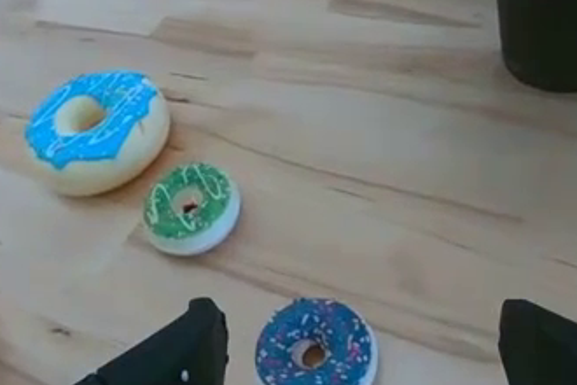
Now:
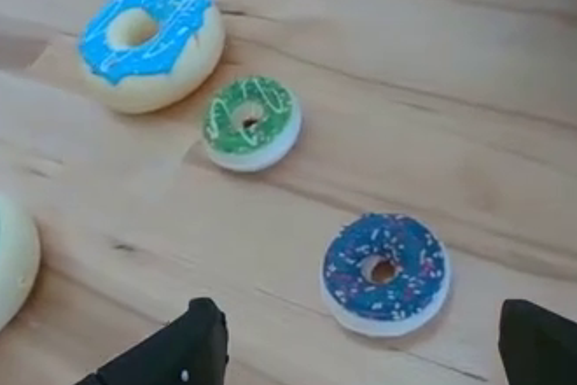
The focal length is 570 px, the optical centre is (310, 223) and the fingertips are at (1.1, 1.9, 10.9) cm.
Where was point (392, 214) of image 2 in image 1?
[322, 299]
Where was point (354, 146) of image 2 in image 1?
[290, 231]
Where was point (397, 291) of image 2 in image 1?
[325, 376]
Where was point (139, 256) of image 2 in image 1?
[76, 340]
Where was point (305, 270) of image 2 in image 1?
[238, 354]
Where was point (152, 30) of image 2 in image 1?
[99, 117]
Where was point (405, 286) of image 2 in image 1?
[333, 371]
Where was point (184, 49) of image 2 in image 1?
[129, 136]
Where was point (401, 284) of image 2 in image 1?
[329, 369]
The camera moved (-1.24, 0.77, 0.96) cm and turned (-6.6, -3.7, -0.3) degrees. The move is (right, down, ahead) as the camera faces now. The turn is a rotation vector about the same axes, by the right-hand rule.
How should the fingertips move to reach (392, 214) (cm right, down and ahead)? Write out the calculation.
In image 1: (322, 299)
Lens distortion: small
Corrected for the turn = (322, 299) rotated by (6.6, 3.7, 0.3) degrees = (358, 233)
Shift in x = 358 - 392 = -34 px
Pixels from centre = 358 - 310 = 48 px
Depth = (focal length * move right - pixels from centre * move ahead) / shift = (570 * (-1.24) - 48 * 0.96) / (-34) = (-706.8 - 46.08) / (-34) = -752.88 / (-34) = 22.1 cm
Right of the camera = (x - centre x) * depth / focal length = (392 - 310) * 22.1 / 570 = 3.2 cm
Down from the camera = (y - centre y) * depth / focal length = (214 - 223) * 22.1 / 570 = -0.3 cm
From the fingertips = (right, down, depth) - fingertips = (3.2, -0.3, 22.1) - (1.1, 1.9, 10.9) = (2.1, -2.2, 11.2) cm
Between the fingers? no
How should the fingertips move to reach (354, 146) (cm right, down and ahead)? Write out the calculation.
In image 1: (290, 231)
Lens distortion: small
Corrected for the turn = (290, 231) rotated by (6.6, 3.7, 0.3) degrees = (327, 165)
Shift in x = 327 - 354 = -27 px
Pixels from centre = 327 - 310 = 17 px
Depth = (focal length * move right - pixels from centre * move ahead) / shift = (570 * (-1.24) - 17 * 0.96) / (-27) = (-706.8 - 16.32) / (-27) = -723.12 / (-27) = 26.8 cm
Right of the camera = (x - centre x) * depth / focal length = (354 - 310) * 26.8 / 570 = 2.1 cm
Down from the camera = (y - centre y) * depth / focal length = (146 - 223) * 26.8 / 570 = -3.6 cm
From the fingertips = (right, down, depth) - fingertips = (2.1, -3.6, 26.8) - (1.1, 1.9, 10.9) = (1.0, -5.5, 15.9) cm
Between the fingers? no
